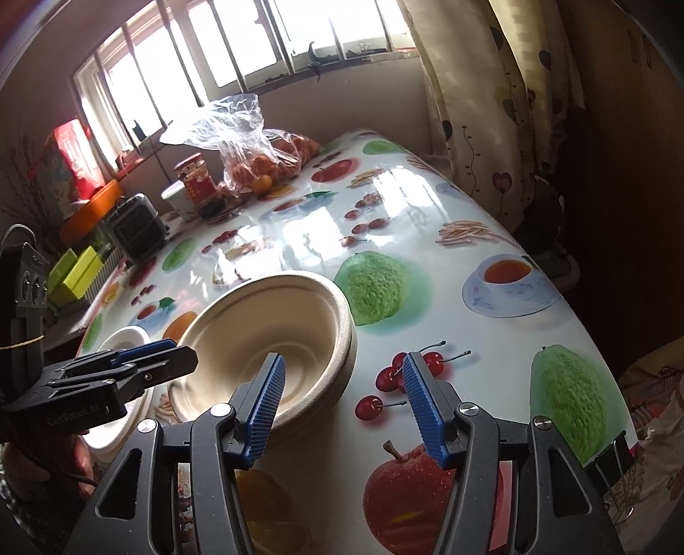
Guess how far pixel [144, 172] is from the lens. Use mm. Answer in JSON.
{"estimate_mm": 643}
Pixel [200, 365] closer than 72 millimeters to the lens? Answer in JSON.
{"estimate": false}
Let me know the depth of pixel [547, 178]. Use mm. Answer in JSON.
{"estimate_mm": 626}
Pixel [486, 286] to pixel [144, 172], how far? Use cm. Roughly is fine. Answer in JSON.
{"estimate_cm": 96}
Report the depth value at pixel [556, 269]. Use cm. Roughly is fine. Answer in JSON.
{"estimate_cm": 54}
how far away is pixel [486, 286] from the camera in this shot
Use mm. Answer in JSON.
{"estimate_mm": 192}
